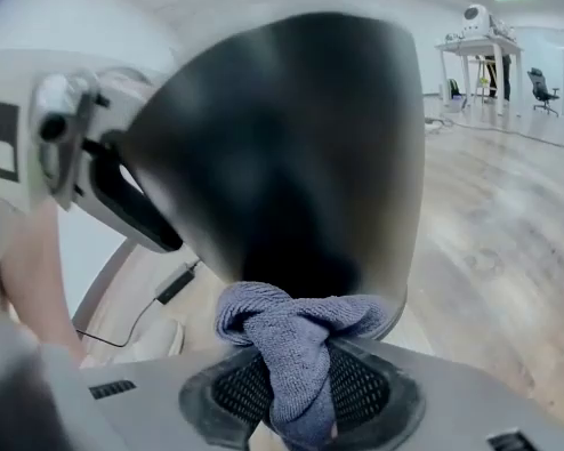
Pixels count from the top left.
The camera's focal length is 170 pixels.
distance from camera to pixel (x=211, y=325)	27.8 cm
pixel (x=187, y=341) depth beyond the cloth @ (x=293, y=348)	20.2 cm
pixel (x=307, y=369) → pixel (x=191, y=360) length	5.6 cm
